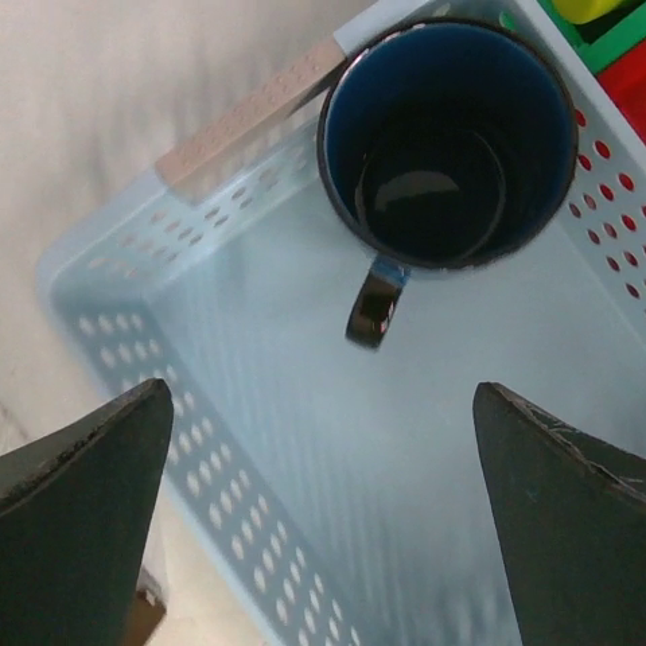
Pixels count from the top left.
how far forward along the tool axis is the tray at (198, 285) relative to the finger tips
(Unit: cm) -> That'd be 12.1 cm.
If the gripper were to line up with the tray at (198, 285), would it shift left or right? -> Left, I think.
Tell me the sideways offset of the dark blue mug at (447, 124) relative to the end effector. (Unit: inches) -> For the dark blue mug at (447, 124): 2.3 in to the right.
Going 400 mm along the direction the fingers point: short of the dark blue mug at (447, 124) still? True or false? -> false
